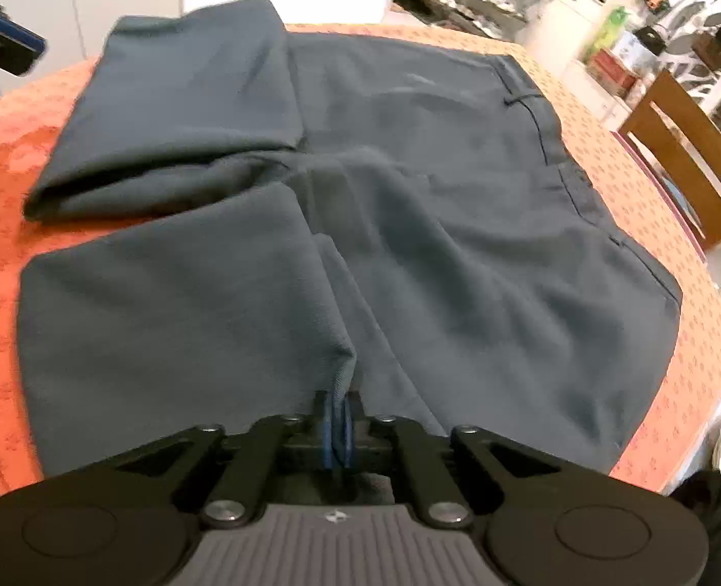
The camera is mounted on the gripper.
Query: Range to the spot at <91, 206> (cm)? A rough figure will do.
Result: about 18 cm
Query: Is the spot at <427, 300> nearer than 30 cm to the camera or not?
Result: yes
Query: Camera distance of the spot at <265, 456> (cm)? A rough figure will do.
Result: about 7 cm
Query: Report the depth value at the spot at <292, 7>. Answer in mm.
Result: about 1215 mm
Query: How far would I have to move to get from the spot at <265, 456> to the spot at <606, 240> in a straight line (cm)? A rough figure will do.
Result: about 33 cm
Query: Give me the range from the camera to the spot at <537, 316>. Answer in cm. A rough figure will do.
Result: about 23 cm
